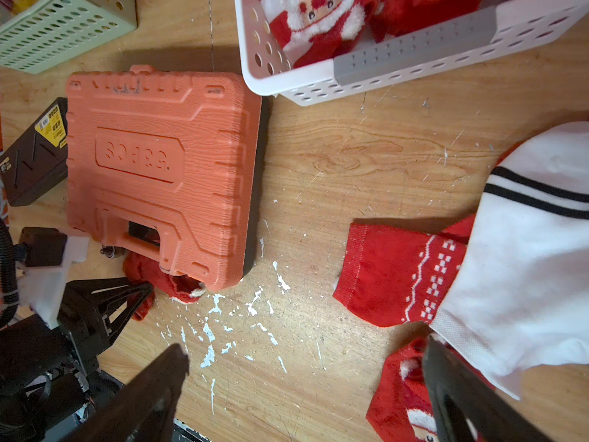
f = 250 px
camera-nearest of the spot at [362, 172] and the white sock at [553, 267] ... the white sock at [553, 267]
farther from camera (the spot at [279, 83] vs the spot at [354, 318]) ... the spot at [354, 318]
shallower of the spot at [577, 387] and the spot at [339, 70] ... the spot at [339, 70]
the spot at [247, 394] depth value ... 31.4 cm
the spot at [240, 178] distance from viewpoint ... 22.8 cm
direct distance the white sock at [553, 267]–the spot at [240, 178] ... 23.4 cm
